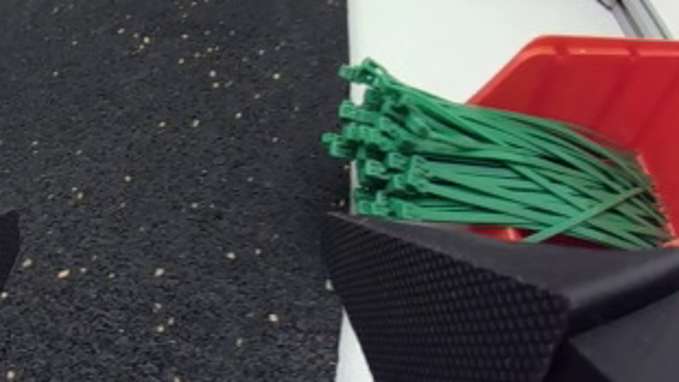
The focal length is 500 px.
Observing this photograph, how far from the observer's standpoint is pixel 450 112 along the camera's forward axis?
0.27 m

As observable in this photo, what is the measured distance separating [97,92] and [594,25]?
1.755 ft

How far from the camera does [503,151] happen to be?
0.884 feet

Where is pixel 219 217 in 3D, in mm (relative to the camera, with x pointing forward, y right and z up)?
(304, -74, -17)

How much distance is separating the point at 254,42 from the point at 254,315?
0.23 meters

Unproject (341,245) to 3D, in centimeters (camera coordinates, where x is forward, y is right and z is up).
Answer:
(10.6, 0.1, -1.2)

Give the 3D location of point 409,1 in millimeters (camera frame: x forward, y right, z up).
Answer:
(477, 79, 185)

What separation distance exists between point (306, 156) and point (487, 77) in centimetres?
19.6

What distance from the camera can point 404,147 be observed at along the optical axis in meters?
0.25

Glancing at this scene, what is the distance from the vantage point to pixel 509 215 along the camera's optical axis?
0.861ft

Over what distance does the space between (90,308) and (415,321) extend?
9.28 inches

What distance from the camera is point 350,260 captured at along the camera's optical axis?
103 mm

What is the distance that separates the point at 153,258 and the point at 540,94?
259 mm

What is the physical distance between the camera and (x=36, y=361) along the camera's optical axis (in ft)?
0.76

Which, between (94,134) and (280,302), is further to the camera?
(94,134)

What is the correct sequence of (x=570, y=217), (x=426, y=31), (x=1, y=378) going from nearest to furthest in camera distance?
(x=1, y=378) < (x=570, y=217) < (x=426, y=31)

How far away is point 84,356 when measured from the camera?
24.0 centimetres

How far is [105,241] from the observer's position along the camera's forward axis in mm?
280

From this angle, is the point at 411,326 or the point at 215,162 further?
the point at 215,162

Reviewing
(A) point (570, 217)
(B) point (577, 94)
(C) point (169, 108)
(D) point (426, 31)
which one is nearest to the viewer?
(A) point (570, 217)

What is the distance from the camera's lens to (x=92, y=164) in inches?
12.05

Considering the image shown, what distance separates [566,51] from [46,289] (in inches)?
13.48

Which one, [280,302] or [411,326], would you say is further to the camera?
[280,302]
